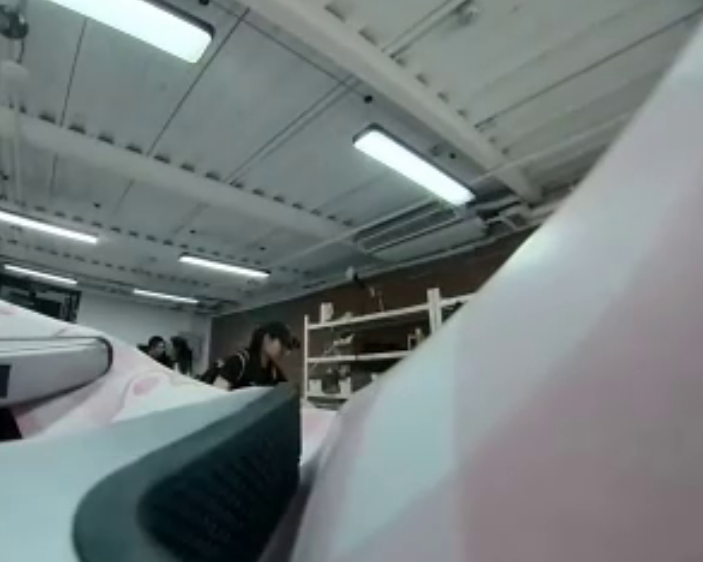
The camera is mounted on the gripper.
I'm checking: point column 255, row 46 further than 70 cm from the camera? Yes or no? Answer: yes
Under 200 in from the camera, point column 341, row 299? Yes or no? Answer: yes
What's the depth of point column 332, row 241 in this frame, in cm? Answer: about 389.8 cm
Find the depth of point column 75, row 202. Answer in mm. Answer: about 3154 mm
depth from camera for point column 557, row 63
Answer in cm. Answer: about 175.7 cm
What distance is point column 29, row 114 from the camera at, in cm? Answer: about 188.2 cm
